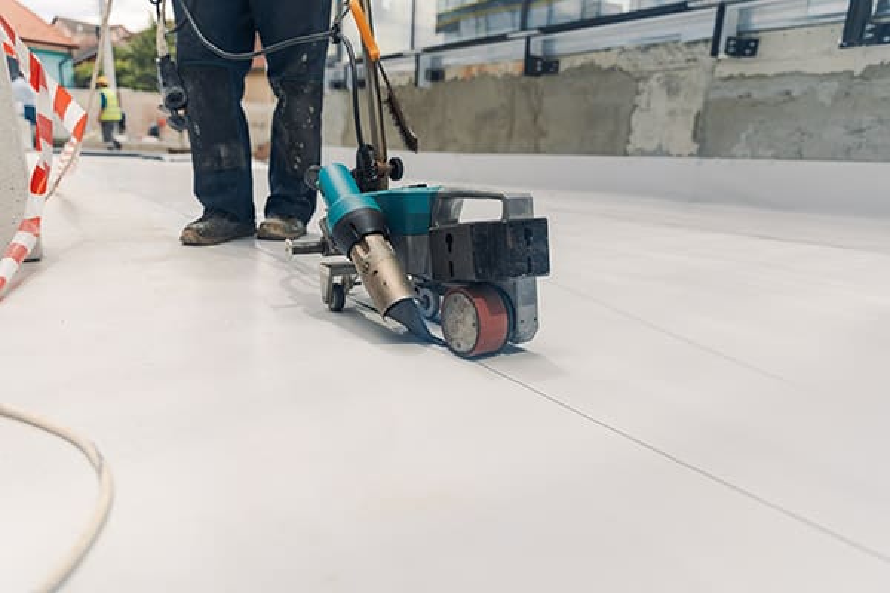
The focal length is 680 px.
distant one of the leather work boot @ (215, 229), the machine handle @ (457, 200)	leather work boot
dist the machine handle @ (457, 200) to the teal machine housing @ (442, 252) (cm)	11.2
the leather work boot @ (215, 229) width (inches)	3.6
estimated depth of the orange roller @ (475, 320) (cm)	106.0
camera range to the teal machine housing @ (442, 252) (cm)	110.1
